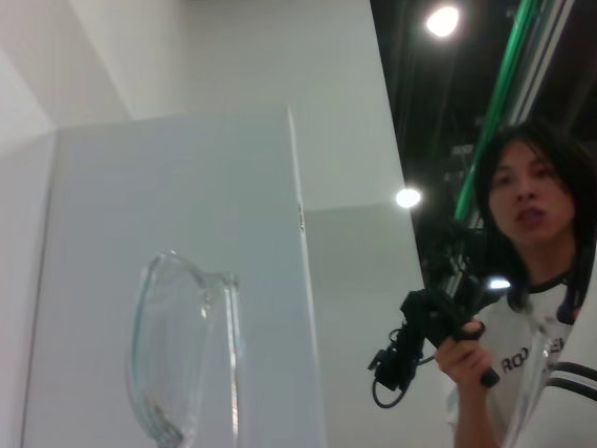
Length of the straight line joining the person at (532,284) and the surface at (231,21)? [meters]
Answer: About 1.73 m.
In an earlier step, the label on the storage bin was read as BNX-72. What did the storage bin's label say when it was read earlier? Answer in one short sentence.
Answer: The storage bin's label said BNX-72.
Which has the larger distance to the camera, the surface at (463,151) or the surface at (105,308)?
Answer: The surface at (463,151).
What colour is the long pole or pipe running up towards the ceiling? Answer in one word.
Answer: Green
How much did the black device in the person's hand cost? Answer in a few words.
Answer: Can't tell from the photo
So how far away from us is the person at (532,284) in this picture? [meters]
Answer: About 1.16 m.
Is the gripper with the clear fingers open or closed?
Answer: It is open
